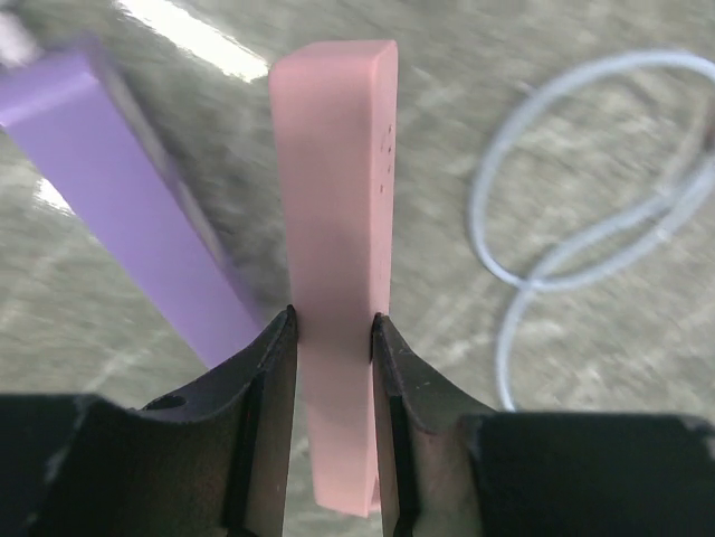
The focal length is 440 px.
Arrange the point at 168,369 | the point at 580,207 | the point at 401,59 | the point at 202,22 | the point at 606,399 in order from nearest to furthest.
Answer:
the point at 202,22 → the point at 401,59 → the point at 168,369 → the point at 580,207 → the point at 606,399

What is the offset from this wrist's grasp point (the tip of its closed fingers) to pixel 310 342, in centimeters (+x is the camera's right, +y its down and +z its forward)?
(-0.9, 0.6, -0.5)

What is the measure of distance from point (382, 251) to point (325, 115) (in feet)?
0.16

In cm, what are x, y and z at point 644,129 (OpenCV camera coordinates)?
(19.9, -9.8, 29.8)

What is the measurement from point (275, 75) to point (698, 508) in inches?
4.08

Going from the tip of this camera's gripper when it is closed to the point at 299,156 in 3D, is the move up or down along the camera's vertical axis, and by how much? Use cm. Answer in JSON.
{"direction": "up", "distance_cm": 4.7}

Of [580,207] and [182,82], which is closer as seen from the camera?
[182,82]

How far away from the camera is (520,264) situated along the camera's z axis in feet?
1.01

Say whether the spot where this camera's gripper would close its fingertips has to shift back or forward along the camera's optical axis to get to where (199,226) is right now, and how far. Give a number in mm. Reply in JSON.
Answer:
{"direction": "forward", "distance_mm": 41}

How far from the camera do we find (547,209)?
0.982 ft

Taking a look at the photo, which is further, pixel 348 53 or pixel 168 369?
pixel 168 369

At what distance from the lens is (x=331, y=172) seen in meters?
0.11

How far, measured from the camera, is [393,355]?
103 millimetres

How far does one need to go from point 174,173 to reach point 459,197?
0.552ft

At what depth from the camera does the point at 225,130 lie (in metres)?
0.23

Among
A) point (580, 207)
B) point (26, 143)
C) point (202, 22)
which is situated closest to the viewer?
point (26, 143)

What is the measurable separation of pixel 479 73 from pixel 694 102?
0.17 metres

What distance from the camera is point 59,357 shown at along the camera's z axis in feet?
0.80

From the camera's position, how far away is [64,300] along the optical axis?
9.17 inches

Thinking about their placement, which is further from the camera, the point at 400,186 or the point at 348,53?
the point at 400,186

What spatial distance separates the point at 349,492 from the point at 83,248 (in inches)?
7.11

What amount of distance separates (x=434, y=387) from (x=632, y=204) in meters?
0.31

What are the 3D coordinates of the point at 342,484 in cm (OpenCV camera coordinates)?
(-0.6, 9.2, 18.8)

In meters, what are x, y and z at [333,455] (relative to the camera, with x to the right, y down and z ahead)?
(-0.009, 0.075, 0.177)

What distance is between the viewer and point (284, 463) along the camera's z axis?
0.11 meters

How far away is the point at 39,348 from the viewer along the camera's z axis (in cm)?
23.8

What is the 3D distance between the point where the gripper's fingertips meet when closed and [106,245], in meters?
0.09
